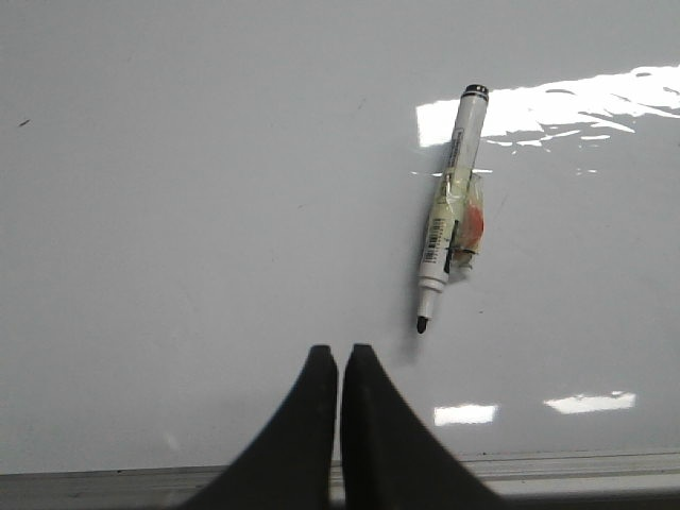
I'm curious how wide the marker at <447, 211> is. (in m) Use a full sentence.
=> A grasp on the marker at <447, 211> requires a jaw opening of about 0.016 metres.
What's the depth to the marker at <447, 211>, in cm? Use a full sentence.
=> The marker at <447, 211> lies at roughly 26.4 centimetres from the camera.
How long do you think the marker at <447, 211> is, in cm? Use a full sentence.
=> The true length of the marker at <447, 211>, not its pixel size, is 13.9 centimetres.
